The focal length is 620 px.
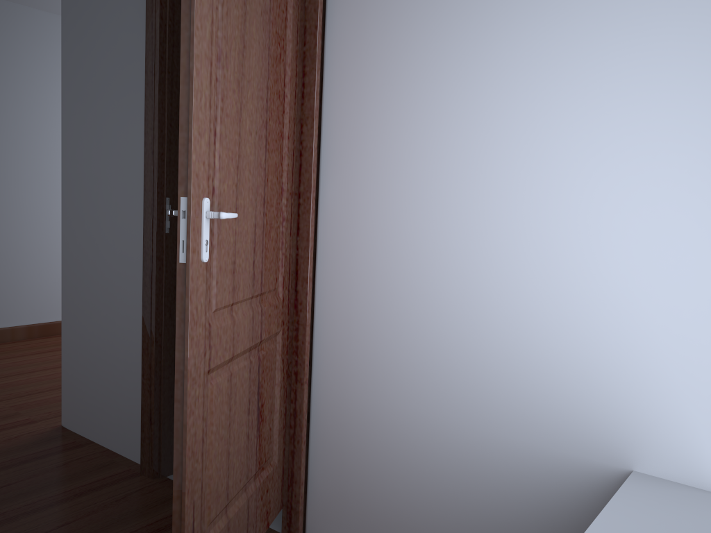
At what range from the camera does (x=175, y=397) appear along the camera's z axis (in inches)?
51.8

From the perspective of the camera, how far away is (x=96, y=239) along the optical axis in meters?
2.70

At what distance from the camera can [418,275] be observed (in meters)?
1.71

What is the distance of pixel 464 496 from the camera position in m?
1.66

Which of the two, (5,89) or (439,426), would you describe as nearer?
(439,426)

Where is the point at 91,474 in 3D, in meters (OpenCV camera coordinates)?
(-1.06, 0.84, 2.47)

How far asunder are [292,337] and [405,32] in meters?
0.97

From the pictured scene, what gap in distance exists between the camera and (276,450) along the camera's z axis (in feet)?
6.28

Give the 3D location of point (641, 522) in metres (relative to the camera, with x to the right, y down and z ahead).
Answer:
(0.54, 0.48, 1.16)

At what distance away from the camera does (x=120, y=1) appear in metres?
2.51

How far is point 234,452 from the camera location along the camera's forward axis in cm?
158

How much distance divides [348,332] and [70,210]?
5.47 feet

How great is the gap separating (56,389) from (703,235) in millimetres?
3396

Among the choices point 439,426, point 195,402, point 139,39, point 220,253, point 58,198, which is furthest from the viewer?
point 58,198

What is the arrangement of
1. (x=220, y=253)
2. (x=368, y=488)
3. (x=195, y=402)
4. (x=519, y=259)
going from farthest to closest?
(x=368, y=488) → (x=519, y=259) → (x=220, y=253) → (x=195, y=402)

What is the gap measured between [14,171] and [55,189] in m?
0.33

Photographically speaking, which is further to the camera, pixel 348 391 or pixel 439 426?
pixel 348 391

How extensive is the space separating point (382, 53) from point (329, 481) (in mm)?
1312

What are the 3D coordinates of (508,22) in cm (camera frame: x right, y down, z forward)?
(38, -60, 152)

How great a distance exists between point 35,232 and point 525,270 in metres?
4.28

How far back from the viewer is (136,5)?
244cm

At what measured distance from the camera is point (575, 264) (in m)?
1.45

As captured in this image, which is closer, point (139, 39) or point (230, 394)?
point (230, 394)
